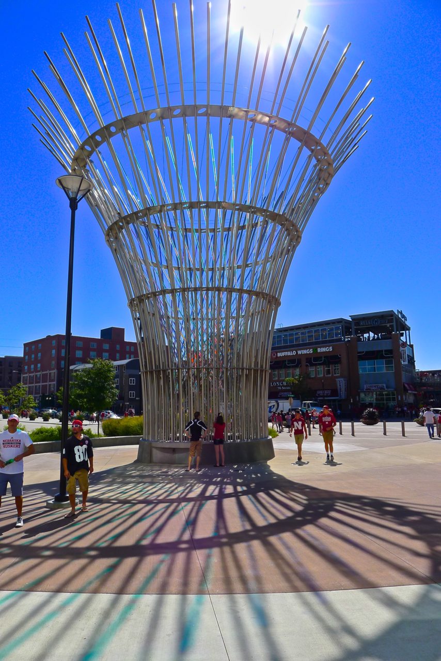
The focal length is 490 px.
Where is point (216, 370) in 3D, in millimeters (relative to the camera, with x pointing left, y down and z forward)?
(120, 1080, 13336)

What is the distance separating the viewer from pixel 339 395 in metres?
60.6

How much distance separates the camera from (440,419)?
74.3 feet

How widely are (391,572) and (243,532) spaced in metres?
2.16

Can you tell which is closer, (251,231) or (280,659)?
(280,659)

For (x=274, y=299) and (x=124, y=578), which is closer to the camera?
(x=124, y=578)

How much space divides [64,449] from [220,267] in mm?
6826

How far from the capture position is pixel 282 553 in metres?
5.56

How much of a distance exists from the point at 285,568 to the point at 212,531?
1.71m

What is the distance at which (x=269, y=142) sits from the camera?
1199 cm

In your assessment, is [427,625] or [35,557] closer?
[427,625]

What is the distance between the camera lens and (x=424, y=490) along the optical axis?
29.8 feet

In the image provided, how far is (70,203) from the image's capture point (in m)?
9.36

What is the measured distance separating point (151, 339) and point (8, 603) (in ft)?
31.4

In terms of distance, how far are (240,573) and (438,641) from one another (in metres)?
2.00

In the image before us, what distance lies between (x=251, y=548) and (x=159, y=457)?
8188 millimetres

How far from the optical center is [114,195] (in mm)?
13094

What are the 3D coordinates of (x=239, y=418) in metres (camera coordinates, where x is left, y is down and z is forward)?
(-0.54, 2.47, 13.71)

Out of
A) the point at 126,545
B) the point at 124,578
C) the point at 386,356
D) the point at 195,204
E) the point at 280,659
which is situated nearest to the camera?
the point at 280,659

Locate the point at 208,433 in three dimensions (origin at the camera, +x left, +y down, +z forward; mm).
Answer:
(337, 2862, 13555)

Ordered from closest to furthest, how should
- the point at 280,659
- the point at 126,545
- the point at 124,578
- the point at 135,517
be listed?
the point at 280,659, the point at 124,578, the point at 126,545, the point at 135,517

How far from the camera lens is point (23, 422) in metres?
49.3

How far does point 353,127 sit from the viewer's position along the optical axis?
43.4 ft
